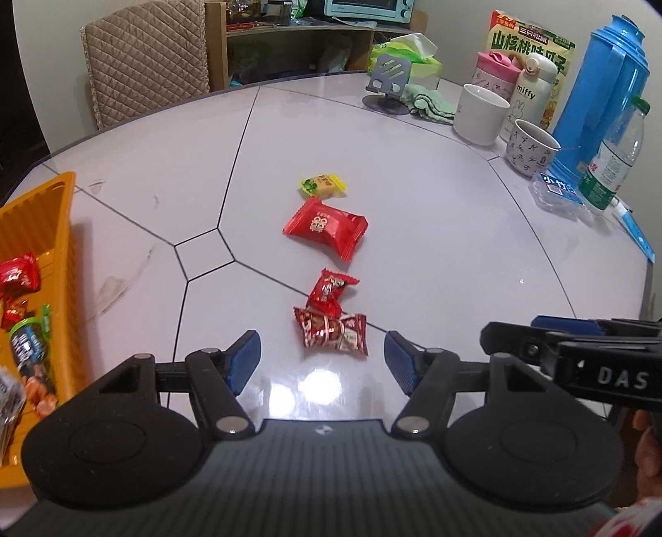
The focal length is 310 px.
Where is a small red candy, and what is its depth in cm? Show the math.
Location: (329, 289)
Edges: (320, 313), (342, 273)
Apparent size = √((342 - 320)² + (313 - 273)²) = 46 px
True size ≈ 3.6 cm
Depth = focal length × true size / apparent size = 310 × 3.6 / 46 = 24.3 cm
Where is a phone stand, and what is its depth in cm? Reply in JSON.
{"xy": [387, 81], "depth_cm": 44.4}
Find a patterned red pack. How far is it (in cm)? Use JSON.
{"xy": [333, 333], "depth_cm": 20.7}
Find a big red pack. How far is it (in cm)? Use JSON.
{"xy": [327, 225], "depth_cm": 25.8}
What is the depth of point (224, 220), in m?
0.287
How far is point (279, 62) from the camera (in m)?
1.219
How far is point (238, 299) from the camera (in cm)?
23.6
